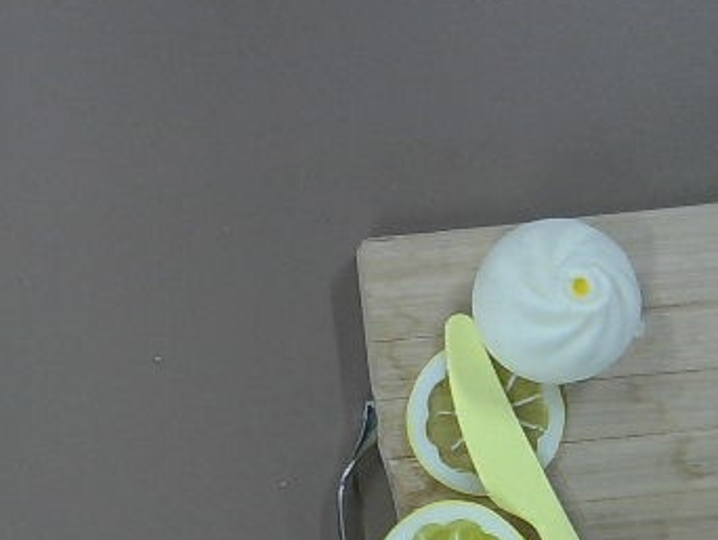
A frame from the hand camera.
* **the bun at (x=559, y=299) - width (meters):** 0.057
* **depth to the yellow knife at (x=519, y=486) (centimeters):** 35.5
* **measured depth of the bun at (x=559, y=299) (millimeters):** 334
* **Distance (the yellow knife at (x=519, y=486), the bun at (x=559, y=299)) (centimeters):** 7.0
